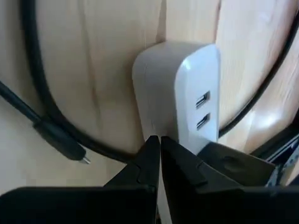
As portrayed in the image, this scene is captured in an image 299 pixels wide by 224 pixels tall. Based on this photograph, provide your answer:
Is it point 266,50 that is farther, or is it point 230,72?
point 266,50

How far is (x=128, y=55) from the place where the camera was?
0.11m

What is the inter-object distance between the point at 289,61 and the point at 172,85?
216 millimetres

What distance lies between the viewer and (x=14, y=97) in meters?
0.08

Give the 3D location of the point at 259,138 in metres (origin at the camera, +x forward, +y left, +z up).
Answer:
(0.287, -0.154, -0.038)

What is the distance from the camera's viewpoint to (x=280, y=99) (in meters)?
0.27

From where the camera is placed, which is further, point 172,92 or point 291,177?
point 291,177

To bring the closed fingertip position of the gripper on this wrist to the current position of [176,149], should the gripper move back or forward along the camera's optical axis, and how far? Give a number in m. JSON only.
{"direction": "back", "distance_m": 0.023}

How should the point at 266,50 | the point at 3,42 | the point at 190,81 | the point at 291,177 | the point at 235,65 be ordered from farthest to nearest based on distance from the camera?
1. the point at 291,177
2. the point at 266,50
3. the point at 235,65
4. the point at 190,81
5. the point at 3,42

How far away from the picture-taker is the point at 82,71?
0.323 feet

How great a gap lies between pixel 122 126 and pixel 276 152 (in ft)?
0.90

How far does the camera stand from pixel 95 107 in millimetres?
111

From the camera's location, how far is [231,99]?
0.639 ft

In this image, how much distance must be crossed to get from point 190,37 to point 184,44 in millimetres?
29

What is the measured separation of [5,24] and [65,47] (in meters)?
0.02

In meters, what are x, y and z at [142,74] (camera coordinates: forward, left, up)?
(0.102, 0.003, 0.019)

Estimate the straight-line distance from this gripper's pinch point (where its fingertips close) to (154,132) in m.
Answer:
0.01

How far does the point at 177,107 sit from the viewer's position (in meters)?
0.10

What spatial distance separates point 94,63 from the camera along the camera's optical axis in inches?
3.95

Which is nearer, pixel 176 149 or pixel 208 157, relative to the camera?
pixel 176 149

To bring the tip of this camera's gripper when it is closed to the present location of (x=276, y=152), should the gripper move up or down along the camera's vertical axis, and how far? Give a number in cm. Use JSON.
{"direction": "down", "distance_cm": 4.2}

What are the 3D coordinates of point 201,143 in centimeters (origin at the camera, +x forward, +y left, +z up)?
(12.7, -3.3, -2.0)

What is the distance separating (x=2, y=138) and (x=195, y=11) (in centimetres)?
12.6

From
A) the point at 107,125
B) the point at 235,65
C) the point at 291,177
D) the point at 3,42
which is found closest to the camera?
the point at 3,42

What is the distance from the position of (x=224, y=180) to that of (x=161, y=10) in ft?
0.30

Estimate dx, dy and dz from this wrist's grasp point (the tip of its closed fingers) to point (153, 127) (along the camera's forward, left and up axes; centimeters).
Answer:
(0.5, 0.6, 0.9)

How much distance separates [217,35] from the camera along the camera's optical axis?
14.5 cm
